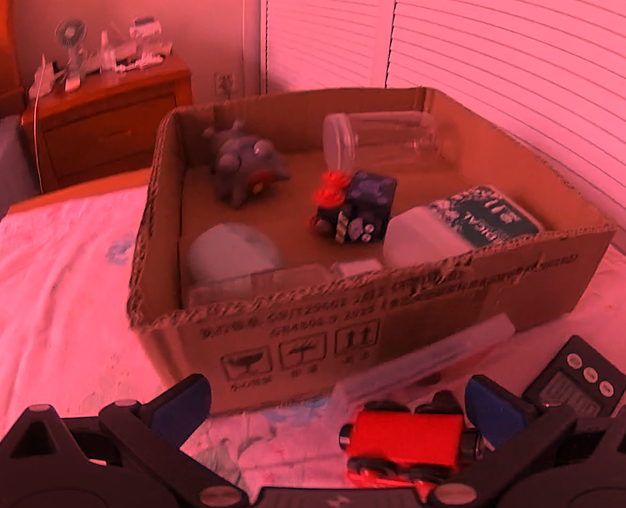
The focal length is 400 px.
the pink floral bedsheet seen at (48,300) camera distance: 242 mm
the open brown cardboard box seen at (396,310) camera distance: 163 mm
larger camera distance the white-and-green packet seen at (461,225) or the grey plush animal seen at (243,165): The grey plush animal
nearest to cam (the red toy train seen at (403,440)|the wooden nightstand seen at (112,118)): The red toy train
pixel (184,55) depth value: 1258 mm
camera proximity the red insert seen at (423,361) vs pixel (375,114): The red insert seen at (423,361)
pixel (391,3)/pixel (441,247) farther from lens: Pixel (391,3)
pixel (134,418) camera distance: 86 mm
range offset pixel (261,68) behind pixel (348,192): 1133 mm
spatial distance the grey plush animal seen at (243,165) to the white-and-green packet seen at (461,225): 160 mm
